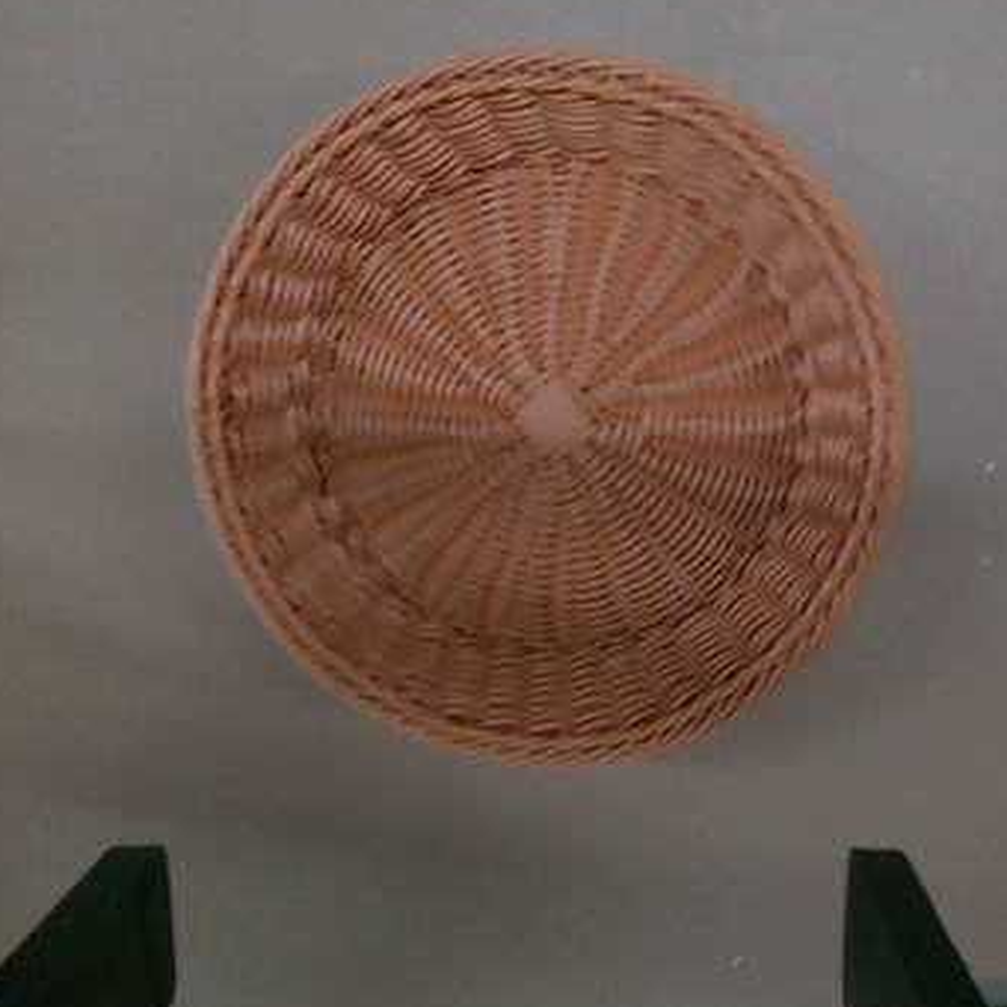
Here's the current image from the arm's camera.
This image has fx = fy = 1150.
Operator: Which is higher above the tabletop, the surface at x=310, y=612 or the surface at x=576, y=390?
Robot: surface at x=310, y=612
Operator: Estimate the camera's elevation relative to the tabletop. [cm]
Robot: 51.6
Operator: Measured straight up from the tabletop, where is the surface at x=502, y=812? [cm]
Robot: 0.0
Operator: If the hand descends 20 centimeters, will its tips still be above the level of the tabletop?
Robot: Yes
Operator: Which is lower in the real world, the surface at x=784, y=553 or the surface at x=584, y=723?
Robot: surface at x=784, y=553
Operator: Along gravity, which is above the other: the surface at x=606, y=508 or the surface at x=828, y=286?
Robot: surface at x=828, y=286
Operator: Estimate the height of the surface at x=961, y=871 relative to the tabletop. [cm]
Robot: 0.0
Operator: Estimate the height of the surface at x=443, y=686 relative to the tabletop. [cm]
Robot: 4.1
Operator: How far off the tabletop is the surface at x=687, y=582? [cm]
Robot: 1.6
